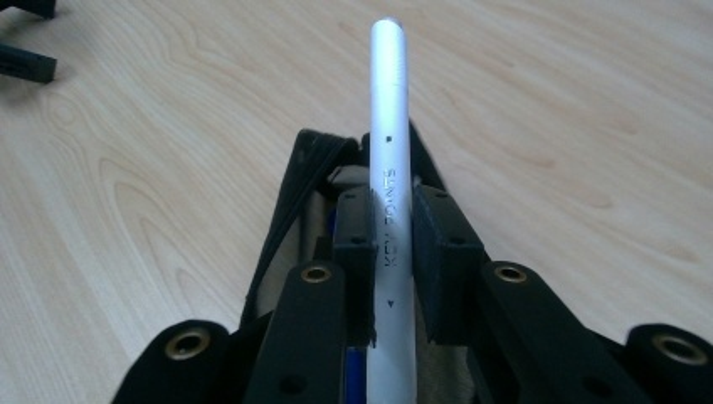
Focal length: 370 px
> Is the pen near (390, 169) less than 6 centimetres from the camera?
No.
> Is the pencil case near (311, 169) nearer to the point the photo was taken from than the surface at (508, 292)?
No.
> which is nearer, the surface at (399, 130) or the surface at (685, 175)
The surface at (399, 130).
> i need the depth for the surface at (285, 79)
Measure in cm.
~29.7 centimetres.
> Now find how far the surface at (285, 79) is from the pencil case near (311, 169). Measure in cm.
~15.4 centimetres.
